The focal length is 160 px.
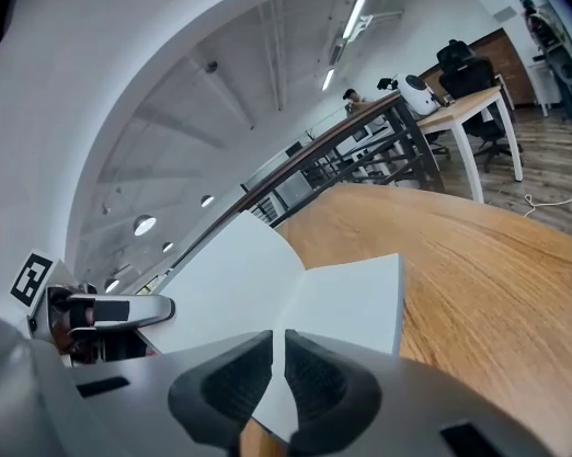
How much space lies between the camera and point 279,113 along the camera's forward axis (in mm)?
5217

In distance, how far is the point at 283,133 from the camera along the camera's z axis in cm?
551.6

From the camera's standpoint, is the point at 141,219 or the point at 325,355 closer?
the point at 325,355

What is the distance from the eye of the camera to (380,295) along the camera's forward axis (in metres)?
0.143

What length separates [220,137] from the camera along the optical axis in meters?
4.730

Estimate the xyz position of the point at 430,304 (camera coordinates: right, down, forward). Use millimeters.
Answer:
(123, 60, 105)

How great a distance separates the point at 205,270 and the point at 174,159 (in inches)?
204.79

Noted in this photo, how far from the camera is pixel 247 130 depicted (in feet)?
17.030

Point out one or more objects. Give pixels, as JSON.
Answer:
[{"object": "white page", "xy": [353, 300]}, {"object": "raised cover", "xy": [221, 284]}]

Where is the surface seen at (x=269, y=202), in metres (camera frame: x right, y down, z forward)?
(-0.550, -0.862, 5.384)

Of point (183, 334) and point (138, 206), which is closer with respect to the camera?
point (183, 334)

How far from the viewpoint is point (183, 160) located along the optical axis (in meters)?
4.276

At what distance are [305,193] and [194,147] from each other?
12.346 ft

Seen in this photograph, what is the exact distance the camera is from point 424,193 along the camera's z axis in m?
0.239

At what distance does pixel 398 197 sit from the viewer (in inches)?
11.32

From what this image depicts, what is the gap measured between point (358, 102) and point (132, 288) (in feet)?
27.288

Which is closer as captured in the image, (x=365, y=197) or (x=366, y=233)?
(x=366, y=233)

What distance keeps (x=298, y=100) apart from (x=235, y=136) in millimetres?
2502
